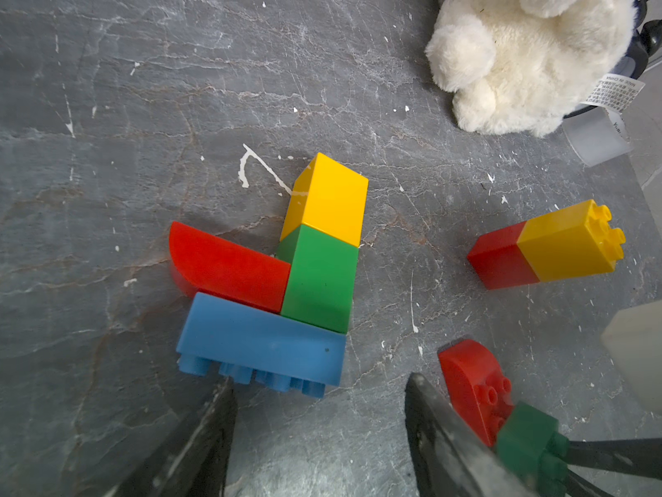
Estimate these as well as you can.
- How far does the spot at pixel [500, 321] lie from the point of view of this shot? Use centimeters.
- 23.0cm.
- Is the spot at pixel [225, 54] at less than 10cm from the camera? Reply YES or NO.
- NO
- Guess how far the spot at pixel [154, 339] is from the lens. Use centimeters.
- It's about 11.3cm away.
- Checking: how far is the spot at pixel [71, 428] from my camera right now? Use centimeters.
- The spot at pixel [71, 428] sits about 9.6cm away.
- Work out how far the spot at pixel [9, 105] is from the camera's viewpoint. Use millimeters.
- Roughly 106mm from the viewpoint.
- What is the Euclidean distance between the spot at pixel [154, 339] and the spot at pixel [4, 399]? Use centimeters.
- About 4.4cm.
